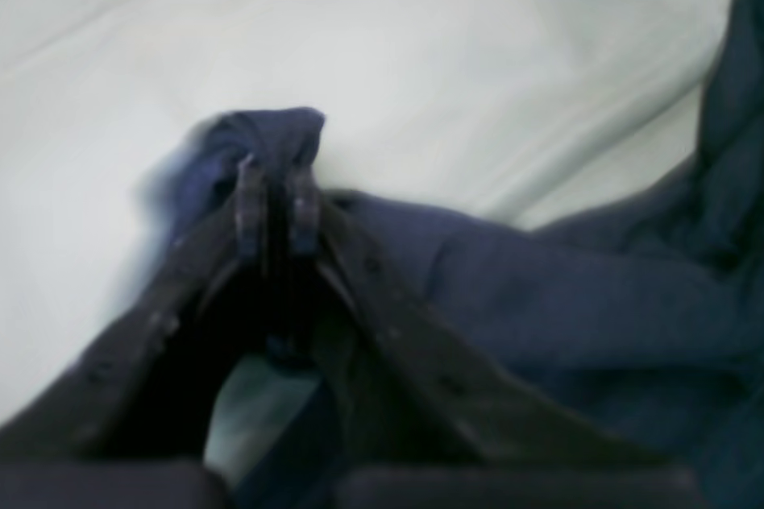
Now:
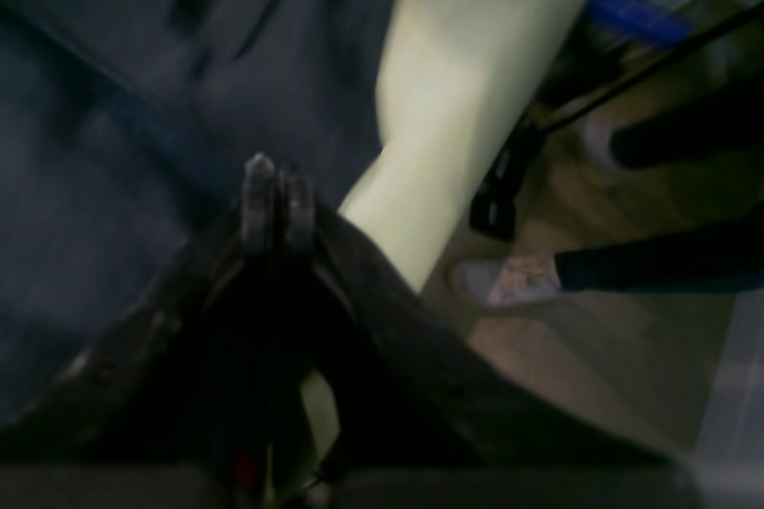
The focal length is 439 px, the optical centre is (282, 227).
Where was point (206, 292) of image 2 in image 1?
on the gripper
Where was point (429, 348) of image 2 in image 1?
on the gripper
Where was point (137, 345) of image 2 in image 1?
on the gripper
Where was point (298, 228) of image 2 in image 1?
on the gripper
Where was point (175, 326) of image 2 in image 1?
on the gripper
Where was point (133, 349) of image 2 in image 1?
on the gripper
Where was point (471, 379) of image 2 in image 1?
on the gripper
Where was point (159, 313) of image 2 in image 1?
on the gripper
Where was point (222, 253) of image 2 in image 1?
on the gripper
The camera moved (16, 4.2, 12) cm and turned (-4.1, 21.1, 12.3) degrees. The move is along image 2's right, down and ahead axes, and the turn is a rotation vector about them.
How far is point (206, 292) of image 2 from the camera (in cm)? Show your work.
In image 1: it moves with the camera, so can't triangulate
Depth ≈ 7.7 cm
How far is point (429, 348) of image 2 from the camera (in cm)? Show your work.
In image 1: it moves with the camera, so can't triangulate
Depth ≈ 6.3 cm
